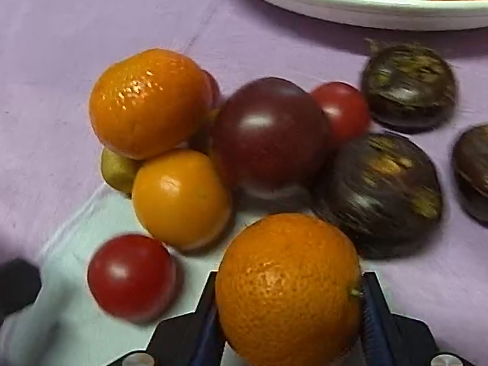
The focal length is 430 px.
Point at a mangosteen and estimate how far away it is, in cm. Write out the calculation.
Position in the image: (385, 194)
Opposite edges: (340, 151), (428, 236)
Size in the image = sqrt((428 - 340)**2 + (236 - 151)**2) = 122 px
Real size ~ 4.0 cm
Depth = focal length * real size / size in the image = 430 * 4.0 / 122 = 14.1 cm
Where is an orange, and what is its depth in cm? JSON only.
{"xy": [290, 295], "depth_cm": 9.4}
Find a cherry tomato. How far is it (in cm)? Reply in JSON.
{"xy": [131, 276], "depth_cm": 12.5}
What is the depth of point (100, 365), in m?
0.129
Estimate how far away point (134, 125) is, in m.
0.124
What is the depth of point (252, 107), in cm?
12.8
